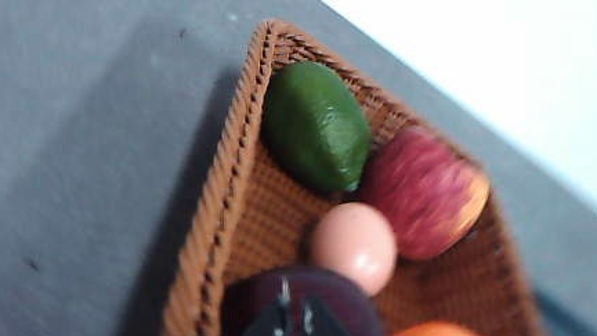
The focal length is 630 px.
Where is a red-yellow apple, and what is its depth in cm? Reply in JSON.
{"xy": [430, 191], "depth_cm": 35.3}
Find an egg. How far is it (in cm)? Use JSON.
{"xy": [351, 246], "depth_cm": 30.2}
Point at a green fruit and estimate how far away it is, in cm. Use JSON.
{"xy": [315, 123], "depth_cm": 35.7}
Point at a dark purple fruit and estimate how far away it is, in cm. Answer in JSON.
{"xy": [248, 297], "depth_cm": 21.5}
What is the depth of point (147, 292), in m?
0.266
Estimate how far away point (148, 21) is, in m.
0.428
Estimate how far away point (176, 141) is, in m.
0.353
